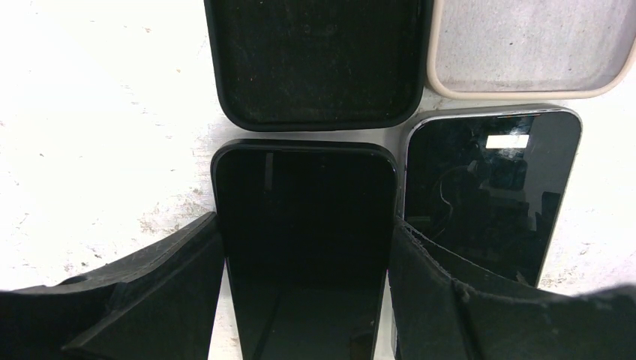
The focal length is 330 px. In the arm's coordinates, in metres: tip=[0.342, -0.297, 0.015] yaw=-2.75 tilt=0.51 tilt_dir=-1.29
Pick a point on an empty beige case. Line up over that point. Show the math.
Empty beige case: at (524, 44)
Going straight down, the gripper lands at: (305, 220)
Error right in the image ≈ 0.083 m
Error up in the image ≈ 0.075 m
Image right, in the arm's axes = (cos(yaw), sin(yaw)) = (cos(-2.75), sin(-2.75)) = (-0.924, -0.382)
Image up, in the arm's axes = (-sin(yaw), cos(yaw)) = (0.382, -0.924)
Move = error right * image right + error up * image up = 0.083 * (-0.924, -0.382) + 0.075 * (0.382, -0.924) = (-0.048, -0.101) m
Target = tip + move = (0.342, -0.297) + (-0.048, -0.101) = (0.294, -0.398) m
Distance to move = sqrt((-0.048)^2 + (-0.101)^2) = 0.112 m
Lined up to begin with (within 0.02 m)? 0.112 >= 0.02, so no
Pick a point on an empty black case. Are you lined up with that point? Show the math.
Empty black case: at (315, 60)
Going straight down, the gripper lands at: (305, 220)
Error right in the image ≈ 0.004 m
Error up in the image ≈ 0.068 m
Image right, in the arm's axes = (cos(yaw), sin(yaw)) = (cos(-2.75), sin(-2.75)) = (-0.924, -0.382)
Image up, in the arm's axes = (-sin(yaw), cos(yaw)) = (0.382, -0.924)
Move = error right * image right + error up * image up = 0.004 * (-0.924, -0.382) + 0.068 * (0.382, -0.924) = (0.022, -0.064) m
Target = tip + move = (0.342, -0.297) + (0.022, -0.064) = (0.364, -0.361) m
Distance to move = sqrt(0.022^2 + (-0.064)^2) = 0.068 m
Lined up (within 0.02 m)? 0.068 >= 0.02, so no
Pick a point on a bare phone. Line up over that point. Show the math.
Bare phone: at (488, 195)
Going straight down, the gripper lands at: (305, 220)
Error right in the image ≈ 0.080 m
Error up in the image ≈ 0.013 m
Image right, in the arm's axes = (cos(yaw), sin(yaw)) = (cos(-2.75), sin(-2.75)) = (-0.924, -0.382)
Image up, in the arm's axes = (-sin(yaw), cos(yaw)) = (0.382, -0.924)
Move = error right * image right + error up * image up = 0.080 * (-0.924, -0.382) + 0.013 * (0.382, -0.924) = (-0.069, -0.043) m
Target = tip + move = (0.342, -0.297) + (-0.069, -0.043) = (0.273, -0.340) m
Distance to move = sqrt((-0.069)^2 + (-0.043)^2) = 0.081 m
Lined up to begin with (within 0.02 m)? 0.081 >= 0.02, so no
